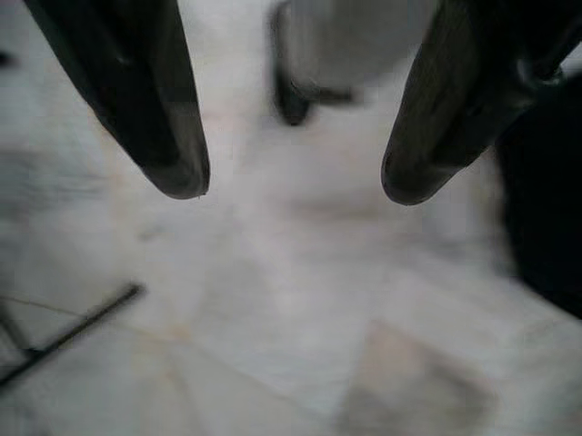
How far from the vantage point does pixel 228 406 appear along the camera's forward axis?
718mm

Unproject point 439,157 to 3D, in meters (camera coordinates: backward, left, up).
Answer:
(-0.075, -0.031, 0.014)

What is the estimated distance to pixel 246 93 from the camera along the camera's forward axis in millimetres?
568

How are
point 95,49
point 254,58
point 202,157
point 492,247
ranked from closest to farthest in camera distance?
point 95,49 → point 202,157 → point 254,58 → point 492,247

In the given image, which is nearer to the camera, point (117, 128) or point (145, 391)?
point (117, 128)

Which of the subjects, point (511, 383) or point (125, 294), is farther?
point (511, 383)

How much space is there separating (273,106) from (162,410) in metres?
0.62

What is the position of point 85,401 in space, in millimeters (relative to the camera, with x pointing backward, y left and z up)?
(-719, 408, -351)

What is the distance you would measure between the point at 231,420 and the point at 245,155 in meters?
0.52

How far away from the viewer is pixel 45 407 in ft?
2.36

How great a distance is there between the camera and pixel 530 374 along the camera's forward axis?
749 millimetres

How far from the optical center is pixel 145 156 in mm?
73

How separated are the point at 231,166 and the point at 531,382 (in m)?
0.75

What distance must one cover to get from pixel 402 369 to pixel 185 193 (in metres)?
0.73

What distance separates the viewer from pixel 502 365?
0.74 m

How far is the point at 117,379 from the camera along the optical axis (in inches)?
28.01

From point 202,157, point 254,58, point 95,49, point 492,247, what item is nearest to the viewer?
point 95,49

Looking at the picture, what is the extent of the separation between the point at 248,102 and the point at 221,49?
8.6cm

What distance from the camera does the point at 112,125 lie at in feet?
0.22

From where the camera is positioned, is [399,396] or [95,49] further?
[399,396]

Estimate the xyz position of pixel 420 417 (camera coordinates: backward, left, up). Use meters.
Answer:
(-0.743, -0.266, -0.397)

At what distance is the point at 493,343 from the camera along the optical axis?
2.400ft

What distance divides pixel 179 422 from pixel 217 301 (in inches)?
11.07
